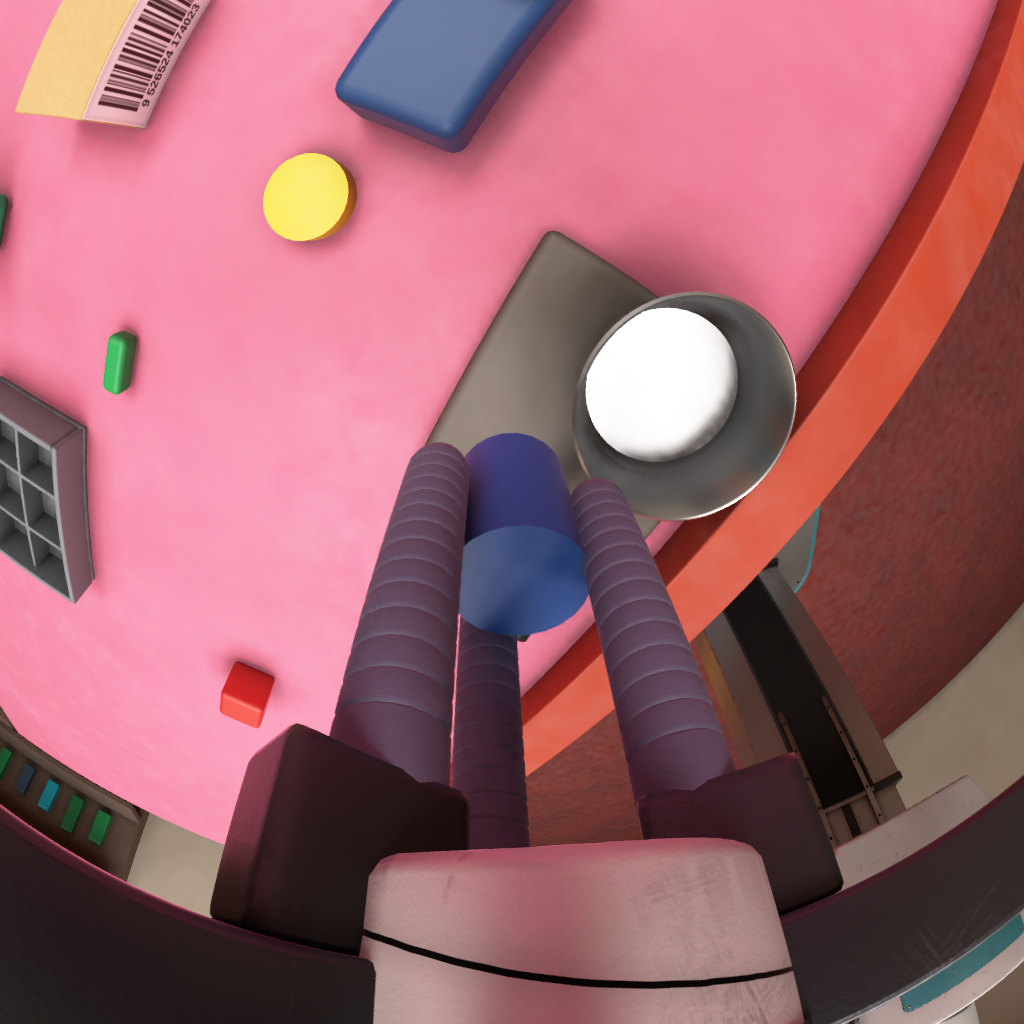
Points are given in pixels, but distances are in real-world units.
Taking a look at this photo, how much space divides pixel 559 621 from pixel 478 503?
37 millimetres

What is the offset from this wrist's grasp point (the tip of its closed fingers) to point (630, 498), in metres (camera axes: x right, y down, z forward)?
(0.064, -0.008, 0.099)

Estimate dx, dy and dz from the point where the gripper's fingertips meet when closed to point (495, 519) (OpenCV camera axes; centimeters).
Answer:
(-0.2, 0.1, -3.4)

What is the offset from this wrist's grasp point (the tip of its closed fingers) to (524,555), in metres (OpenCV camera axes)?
(0.004, 0.010, -0.033)

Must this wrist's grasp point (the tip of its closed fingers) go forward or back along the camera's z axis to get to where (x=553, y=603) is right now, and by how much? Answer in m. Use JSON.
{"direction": "back", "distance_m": 0.025}

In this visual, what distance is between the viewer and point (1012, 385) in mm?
994

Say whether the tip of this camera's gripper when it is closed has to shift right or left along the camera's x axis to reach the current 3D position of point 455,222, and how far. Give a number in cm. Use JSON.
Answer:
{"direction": "left", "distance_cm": 2.8}

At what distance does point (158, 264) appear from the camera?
0.20 m

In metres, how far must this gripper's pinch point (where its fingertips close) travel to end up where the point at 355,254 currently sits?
0.18

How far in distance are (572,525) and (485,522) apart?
0.072 ft

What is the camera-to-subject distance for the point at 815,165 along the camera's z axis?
18.1cm

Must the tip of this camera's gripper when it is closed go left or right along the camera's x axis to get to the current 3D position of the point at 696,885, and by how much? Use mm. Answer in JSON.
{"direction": "right", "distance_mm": 18}

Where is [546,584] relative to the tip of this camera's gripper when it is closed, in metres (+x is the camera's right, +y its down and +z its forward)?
(0.010, 0.017, -0.028)

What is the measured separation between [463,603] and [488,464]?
40mm

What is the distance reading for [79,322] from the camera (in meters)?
0.21

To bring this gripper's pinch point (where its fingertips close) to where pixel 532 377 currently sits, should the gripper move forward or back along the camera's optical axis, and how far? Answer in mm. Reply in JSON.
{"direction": "forward", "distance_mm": 104}

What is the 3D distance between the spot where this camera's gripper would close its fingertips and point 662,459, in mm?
160

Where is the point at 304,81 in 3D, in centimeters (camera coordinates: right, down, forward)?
(-11.1, -22.9, 15.5)

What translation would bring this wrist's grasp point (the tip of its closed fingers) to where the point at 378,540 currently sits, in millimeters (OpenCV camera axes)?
(-91, 19, 173)

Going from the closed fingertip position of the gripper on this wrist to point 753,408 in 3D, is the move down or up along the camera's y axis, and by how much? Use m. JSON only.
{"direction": "up", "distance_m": 0.059}
